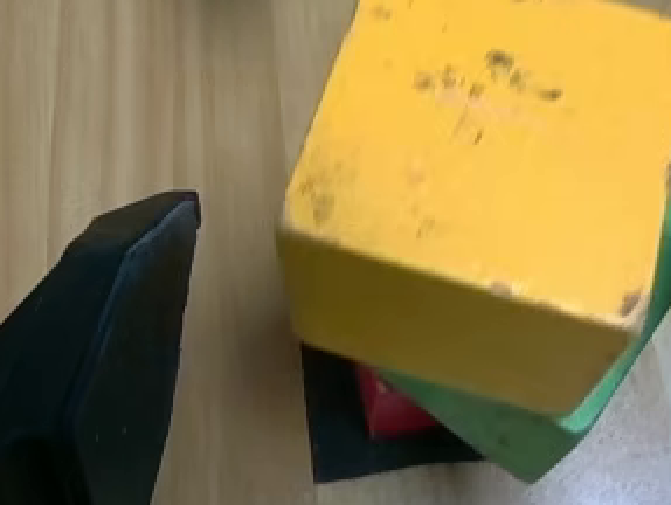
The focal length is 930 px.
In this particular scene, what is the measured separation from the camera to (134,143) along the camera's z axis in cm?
22.6

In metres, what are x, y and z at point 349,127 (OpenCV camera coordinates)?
(0.002, -0.013, 0.098)

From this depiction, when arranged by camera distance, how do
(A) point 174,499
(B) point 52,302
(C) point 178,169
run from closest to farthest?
1. (B) point 52,302
2. (A) point 174,499
3. (C) point 178,169

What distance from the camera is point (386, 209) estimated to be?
0.310ft

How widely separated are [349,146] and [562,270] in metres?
0.025

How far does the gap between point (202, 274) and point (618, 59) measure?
131 mm

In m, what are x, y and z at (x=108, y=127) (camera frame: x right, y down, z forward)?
(-0.055, -0.031, 0.228)

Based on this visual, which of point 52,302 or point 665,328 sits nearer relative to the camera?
point 52,302

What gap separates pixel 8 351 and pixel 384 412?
10.6cm

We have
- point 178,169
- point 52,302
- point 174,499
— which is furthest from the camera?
point 178,169

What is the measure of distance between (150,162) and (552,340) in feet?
0.485

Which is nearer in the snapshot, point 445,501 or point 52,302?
point 52,302

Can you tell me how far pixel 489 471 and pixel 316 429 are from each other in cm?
3.7

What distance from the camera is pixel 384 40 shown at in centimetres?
10.1

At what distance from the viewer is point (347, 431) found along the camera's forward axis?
19.8cm

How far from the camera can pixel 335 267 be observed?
0.323 feet

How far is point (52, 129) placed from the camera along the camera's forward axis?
0.746 ft

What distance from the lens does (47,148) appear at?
22.5cm

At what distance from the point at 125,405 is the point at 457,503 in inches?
4.49

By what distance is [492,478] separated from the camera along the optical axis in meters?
0.194

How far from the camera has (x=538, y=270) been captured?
0.091 metres

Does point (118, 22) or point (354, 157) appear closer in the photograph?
point (354, 157)

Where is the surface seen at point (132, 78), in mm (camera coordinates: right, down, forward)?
(-51, -44, 235)
